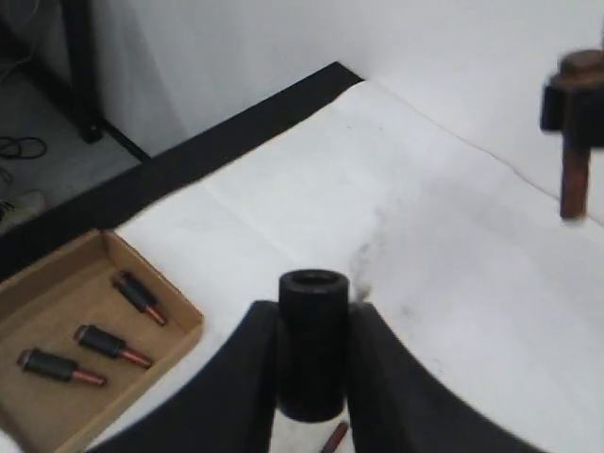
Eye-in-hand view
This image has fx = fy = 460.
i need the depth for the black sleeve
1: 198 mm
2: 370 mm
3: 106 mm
3
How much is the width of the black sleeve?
16 mm
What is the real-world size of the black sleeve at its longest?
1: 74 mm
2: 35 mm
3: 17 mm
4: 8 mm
2
